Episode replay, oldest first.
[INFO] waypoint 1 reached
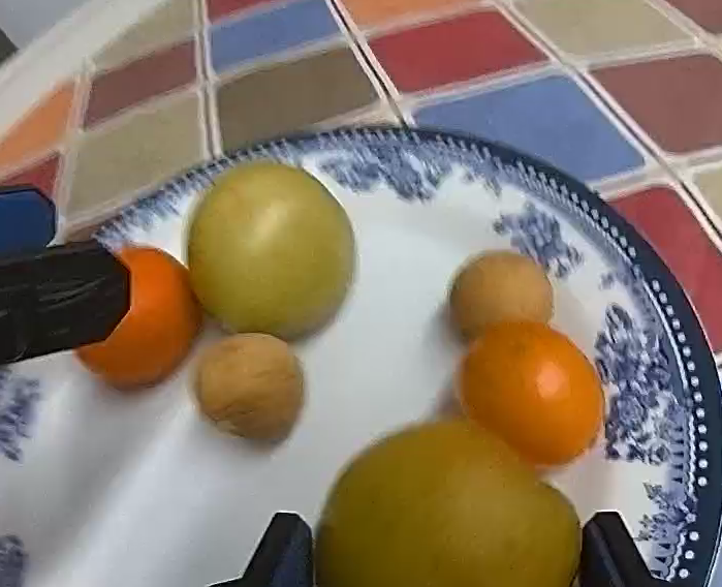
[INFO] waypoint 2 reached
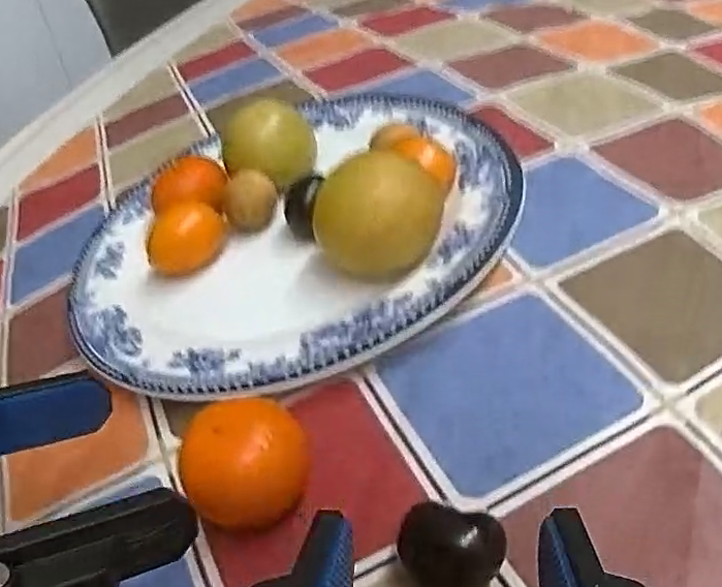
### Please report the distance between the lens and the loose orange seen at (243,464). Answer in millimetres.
The loose orange seen at (243,464) sits about 168 mm away.

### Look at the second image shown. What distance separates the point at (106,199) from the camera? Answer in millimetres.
About 377 mm.

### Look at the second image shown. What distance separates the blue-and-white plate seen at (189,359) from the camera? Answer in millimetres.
Around 234 mm.

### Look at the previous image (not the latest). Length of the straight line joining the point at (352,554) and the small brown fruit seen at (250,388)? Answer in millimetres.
The distance is about 57 mm.

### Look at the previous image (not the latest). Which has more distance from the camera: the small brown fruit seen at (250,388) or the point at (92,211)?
That's the point at (92,211).

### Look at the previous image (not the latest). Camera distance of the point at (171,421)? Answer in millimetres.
173 mm, roughly.

